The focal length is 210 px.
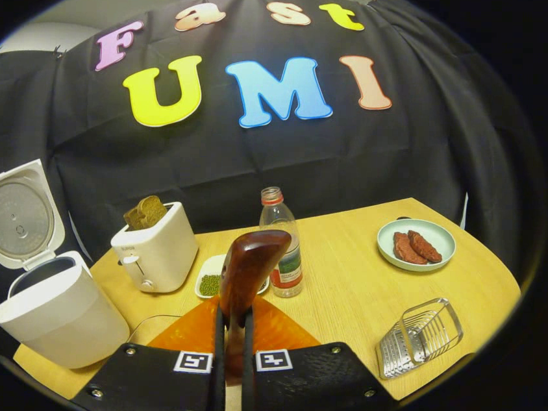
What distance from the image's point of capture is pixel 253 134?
0.733 meters

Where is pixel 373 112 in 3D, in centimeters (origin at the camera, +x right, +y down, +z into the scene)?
(44.0, -43.4, 73.3)

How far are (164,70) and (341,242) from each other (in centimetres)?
94.5

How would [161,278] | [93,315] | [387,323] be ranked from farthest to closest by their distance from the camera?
1. [161,278]
2. [387,323]
3. [93,315]

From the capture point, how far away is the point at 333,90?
704mm

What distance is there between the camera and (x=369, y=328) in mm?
258

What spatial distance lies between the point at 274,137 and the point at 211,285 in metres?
0.598

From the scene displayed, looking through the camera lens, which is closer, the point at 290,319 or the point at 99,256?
the point at 290,319

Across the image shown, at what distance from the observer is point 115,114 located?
62.2cm

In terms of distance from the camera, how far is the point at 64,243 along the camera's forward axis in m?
0.669

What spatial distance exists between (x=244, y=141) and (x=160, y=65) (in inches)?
20.98

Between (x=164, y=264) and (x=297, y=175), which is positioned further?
(x=297, y=175)

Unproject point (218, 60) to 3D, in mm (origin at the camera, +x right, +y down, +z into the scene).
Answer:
(-178, -649, 618)

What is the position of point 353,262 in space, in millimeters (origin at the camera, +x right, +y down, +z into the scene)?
(187, 144, 442)

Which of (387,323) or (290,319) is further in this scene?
(387,323)

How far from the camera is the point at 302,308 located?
0.338 metres

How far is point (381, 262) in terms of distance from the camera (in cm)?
41.6

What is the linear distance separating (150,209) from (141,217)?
36mm

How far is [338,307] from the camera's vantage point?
1.065 ft

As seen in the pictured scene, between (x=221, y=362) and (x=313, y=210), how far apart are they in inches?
31.30

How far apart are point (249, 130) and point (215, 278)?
0.581m

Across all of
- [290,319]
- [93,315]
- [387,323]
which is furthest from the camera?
[387,323]

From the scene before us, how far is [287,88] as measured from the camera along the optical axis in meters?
0.690
